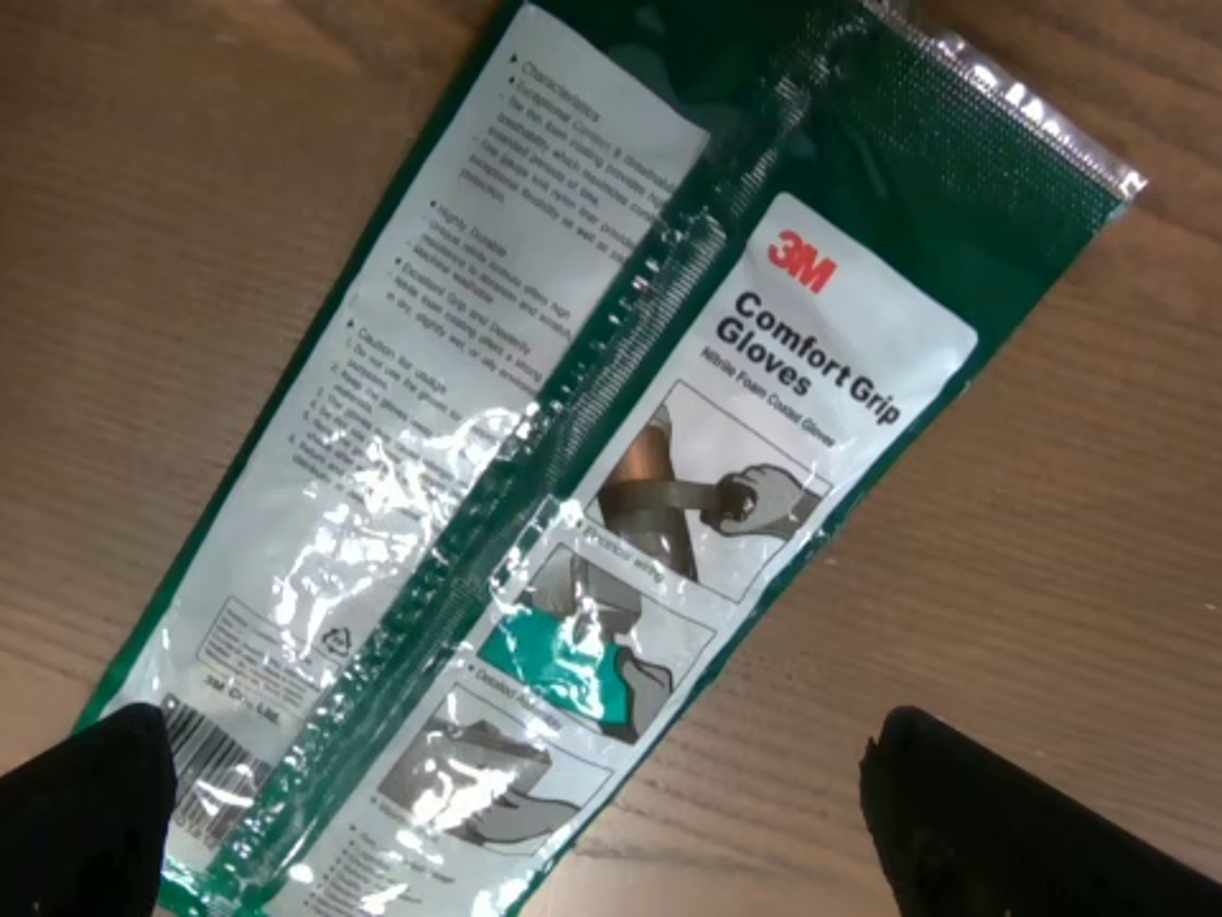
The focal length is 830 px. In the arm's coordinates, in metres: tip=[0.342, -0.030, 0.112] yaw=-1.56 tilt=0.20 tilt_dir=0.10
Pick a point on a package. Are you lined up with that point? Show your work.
Package: pixel (742, 207)
Where the gripper would land: (518, 491)
Offset right in the image ≈ 0.049 m
Offset up in the image ≈ 0.064 m
Image right, in the arm's axes = (cos(yaw), sin(yaw)) = (cos(-1.56), sin(-1.56)) = (0.011, -1.000)
Image up, in the arm's axes = (-sin(yaw), cos(yaw)) = (1.000, 0.011)
Move = offset right * image right + offset up * image up = 0.049 * (0.011, -1.000) + 0.064 * (1.000, 0.011) = (0.065, -0.048) m
Goal = tip + move = (0.342, -0.030) + (0.065, -0.048) = (0.407, -0.078) m
Length of the move = sqrt(0.065^2 + (-0.048)^2) = 0.081 m
Lined up (within 0.02 m)? 0.081 >= 0.02, so no
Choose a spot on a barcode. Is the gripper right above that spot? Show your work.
Barcode: pixel (220, 773)
Where the gripper would land: (518, 491)
Offset right in the image ≈ -0.080 m
Offset up in the image ≈ -0.083 m
Image right, in the arm's axes = (cos(yaw), sin(yaw)) = (cos(-1.56), sin(-1.56)) = (0.011, -1.000)
Image up, in the arm's axes = (-sin(yaw), cos(yaw)) = (1.000, 0.011)
Move = offset right * image right + offset up * image up = -0.080 * (0.011, -1.000) + (-0.083) * (1.000, 0.011) = (-0.084, 0.079) m
Goal = tip + move = (0.342, -0.030) + (-0.084, 0.079) = (0.258, 0.049) m
Length of the move = sqrt((-0.084)^2 + 0.079^2) = 0.115 m
Lined up (within 0.02 m)? 0.115 >= 0.02, so no
